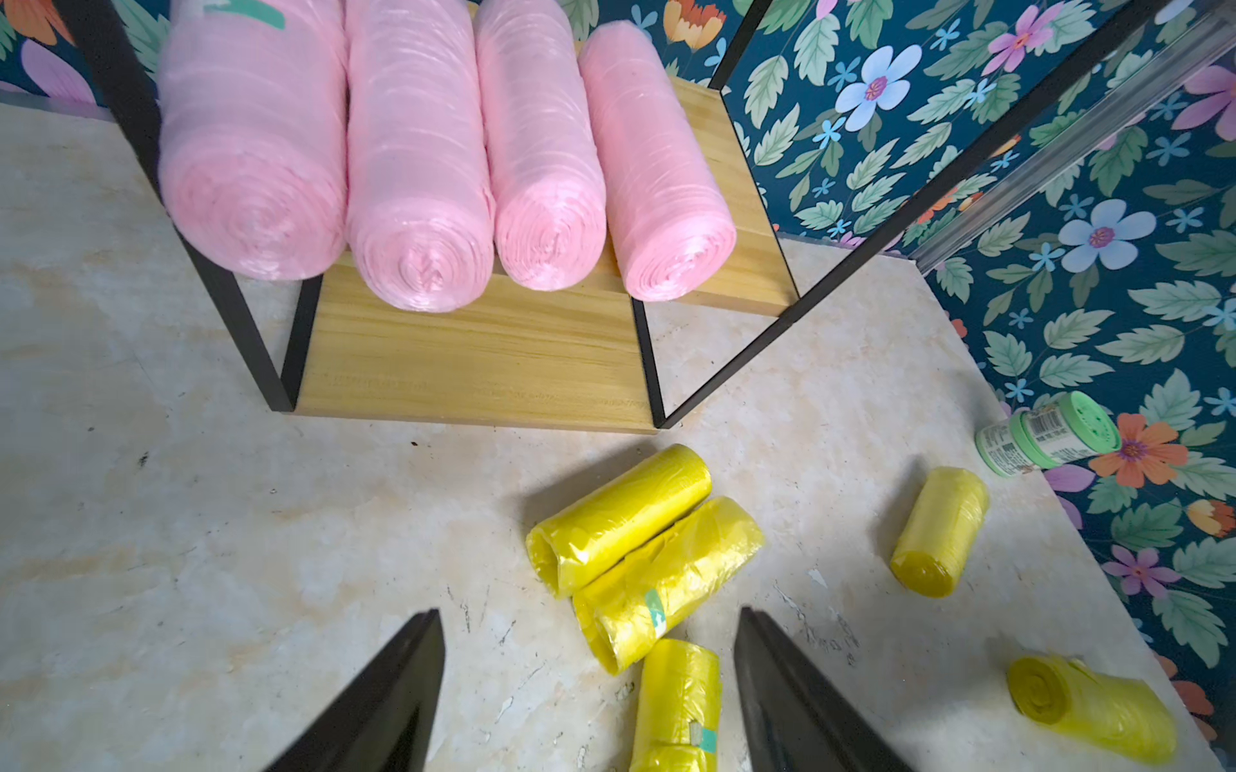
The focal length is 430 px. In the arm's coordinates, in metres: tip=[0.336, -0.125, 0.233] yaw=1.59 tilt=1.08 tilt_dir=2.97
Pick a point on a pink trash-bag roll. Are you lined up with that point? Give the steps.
Pink trash-bag roll: at (251, 65)
Where the gripper would land, going straight down: (477, 670)
Gap right in the picture ≈ -0.112 m
Gap up in the picture ≈ 0.133 m
Picture right, in the arm's axes = (cos(yaw), sin(yaw)) = (cos(1.59), sin(1.59)) = (-0.019, 1.000)
Picture up, in the arm's axes = (-sin(yaw), cos(yaw)) = (-1.000, -0.019)
Move = gap right · picture right + gap up · picture up = -0.112 · (-0.019, 1.000) + 0.133 · (-1.000, -0.019) = (-0.131, -0.115) m
Target = tip + move = (0.336, -0.125) + (-0.131, -0.115) = (0.205, -0.240) m
Length of the move = √((-0.131)² + (-0.115)²) = 0.174 m
Lined up (within 0.02 m)? 0.174 ≥ 0.02, so no
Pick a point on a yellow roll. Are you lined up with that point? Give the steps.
Yellow roll: at (577, 545)
Where the gripper would land, going straight down: (477, 670)
Gap right in the picture ≈ 0.047 m
Gap up in the picture ≈ 0.062 m
Picture right, in the arm's axes = (cos(yaw), sin(yaw)) = (cos(1.59), sin(1.59)) = (-0.019, 1.000)
Picture up, in the arm's axes = (-sin(yaw), cos(yaw)) = (-1.000, -0.019)
Move = gap right · picture right + gap up · picture up = 0.047 · (-0.019, 1.000) + 0.062 · (-1.000, -0.019) = (-0.063, 0.046) m
Target = tip + move = (0.336, -0.125) + (-0.063, 0.046) = (0.273, -0.079) m
Length of the move = √((-0.063)² + 0.046²) = 0.078 m
Lined up (within 0.02 m)? 0.078 ≥ 0.02, so no
